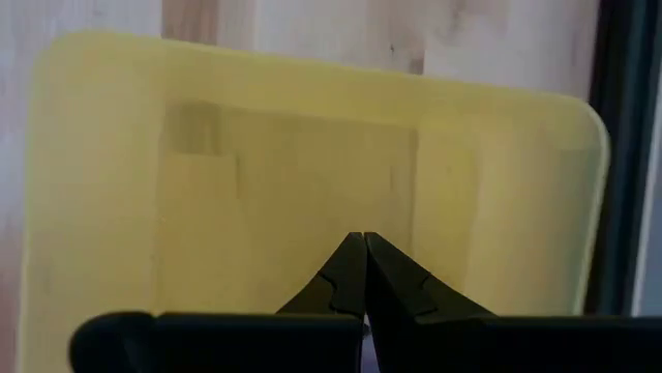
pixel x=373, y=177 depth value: 0.18 m
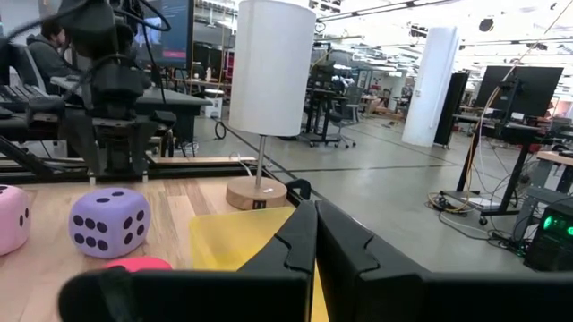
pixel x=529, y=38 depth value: 4.89 m
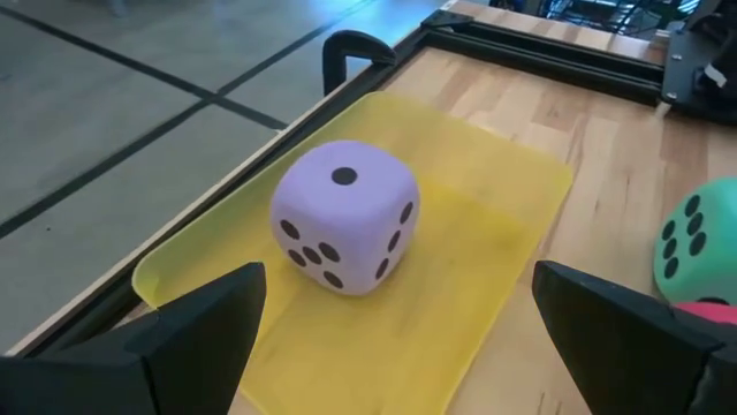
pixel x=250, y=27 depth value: 2.62 m
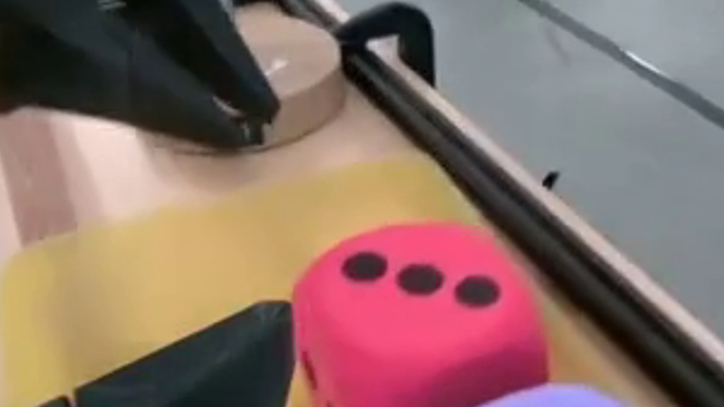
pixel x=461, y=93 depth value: 2.23 m
